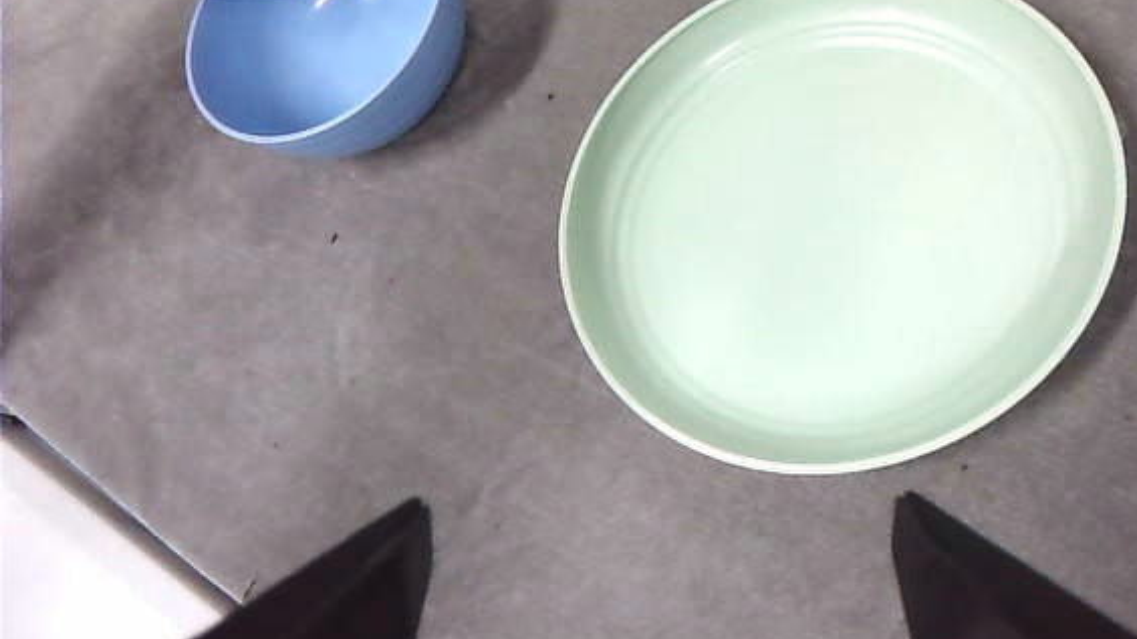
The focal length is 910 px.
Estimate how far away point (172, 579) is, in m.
0.395
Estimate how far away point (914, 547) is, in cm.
11.1
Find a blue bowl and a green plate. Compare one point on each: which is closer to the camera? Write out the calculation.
Blue bowl: at (325, 69), depth ≈ 45.7 cm
Green plate: at (843, 210), depth ≈ 34.8 cm
Comparison: 34.8 < 45.7
Answer: green plate
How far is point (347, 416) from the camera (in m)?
0.394
